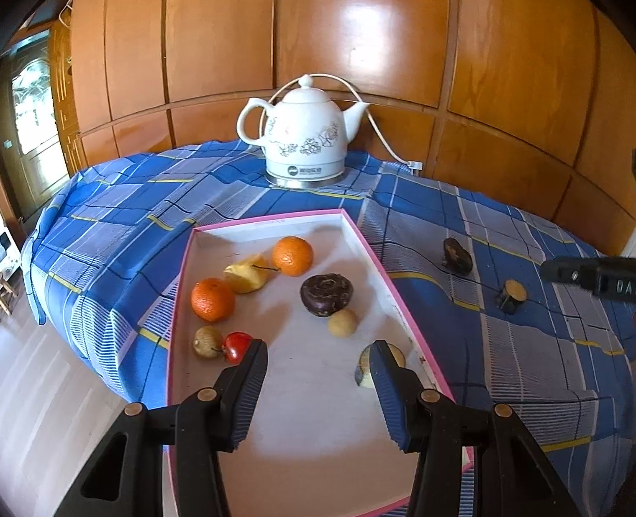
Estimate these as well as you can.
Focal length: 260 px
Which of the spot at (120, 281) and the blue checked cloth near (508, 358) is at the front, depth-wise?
The blue checked cloth near (508, 358).
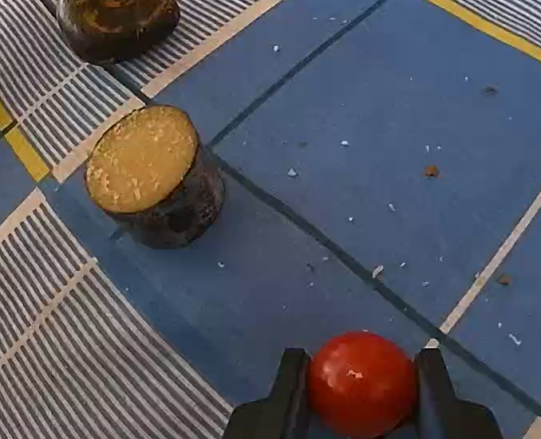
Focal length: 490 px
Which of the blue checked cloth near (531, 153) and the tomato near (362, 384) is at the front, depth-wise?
The tomato.
